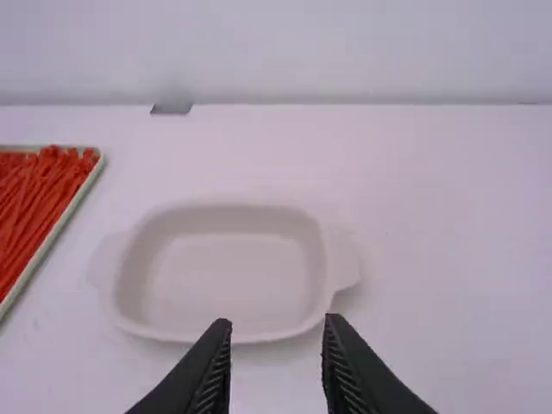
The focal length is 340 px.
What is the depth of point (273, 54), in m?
0.507
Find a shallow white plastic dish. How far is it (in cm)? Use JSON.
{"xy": [263, 265], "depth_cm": 33.6}
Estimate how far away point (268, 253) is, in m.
0.345
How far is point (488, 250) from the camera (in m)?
0.338
